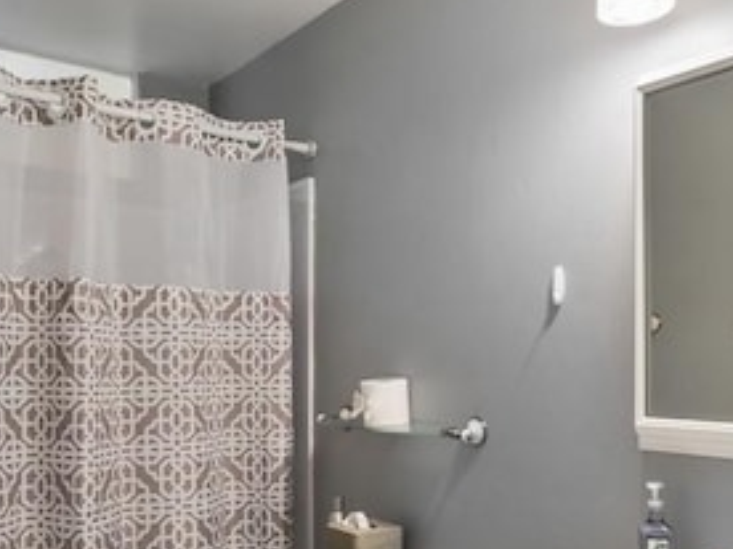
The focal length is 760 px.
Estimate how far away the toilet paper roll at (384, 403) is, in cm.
195.8
